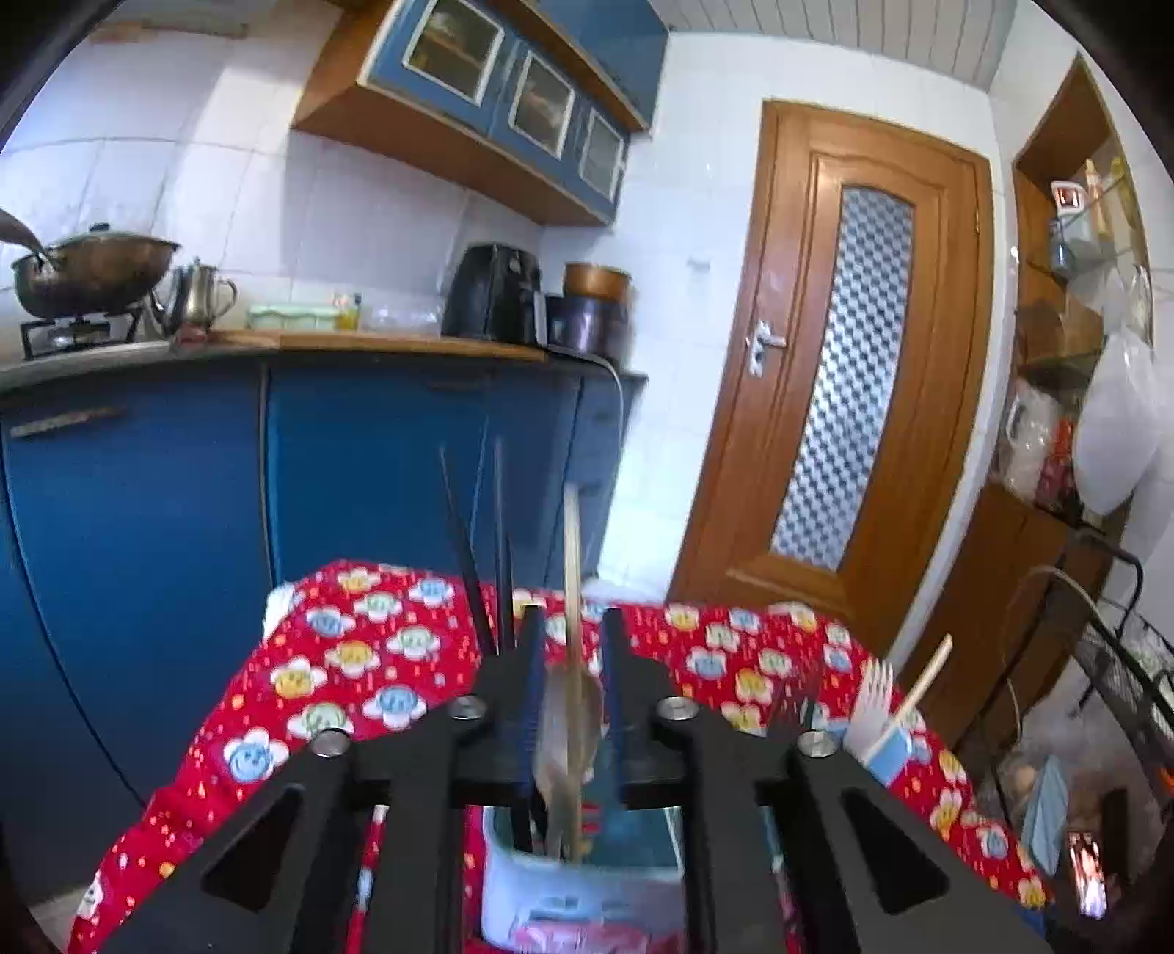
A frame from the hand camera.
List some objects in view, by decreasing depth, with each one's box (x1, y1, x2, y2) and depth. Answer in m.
wooden door: [671, 103, 992, 652]; 1.249 m
black air fryer: [441, 244, 547, 347]; 1.058 m
wooden door: [473, 367, 580, 589]; 1.043 m
wooden door: [266, 360, 492, 580]; 0.641 m
fork: [842, 658, 893, 762]; 0.168 m

